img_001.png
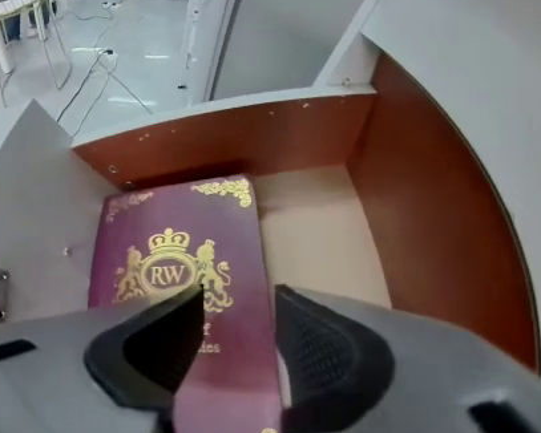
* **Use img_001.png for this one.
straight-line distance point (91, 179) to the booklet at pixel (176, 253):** 11.2 cm
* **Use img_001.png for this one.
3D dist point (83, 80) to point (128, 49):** 43.2 cm
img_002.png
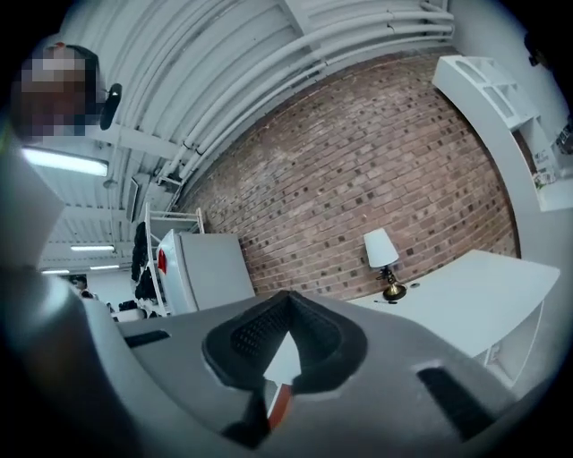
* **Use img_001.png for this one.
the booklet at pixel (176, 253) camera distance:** 14.6 cm
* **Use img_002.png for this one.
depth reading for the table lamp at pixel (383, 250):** 57.7 cm
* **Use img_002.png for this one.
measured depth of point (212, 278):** 78.5 cm
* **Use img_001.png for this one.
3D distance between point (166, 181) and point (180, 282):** 10.3 cm
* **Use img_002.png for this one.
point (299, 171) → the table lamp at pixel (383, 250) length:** 75.5 cm
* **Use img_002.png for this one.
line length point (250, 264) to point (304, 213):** 66.7 cm
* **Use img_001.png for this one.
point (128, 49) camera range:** 81.5 cm
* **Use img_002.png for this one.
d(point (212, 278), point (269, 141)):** 120.5 cm
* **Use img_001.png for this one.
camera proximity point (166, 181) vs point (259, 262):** Point (259, 262)
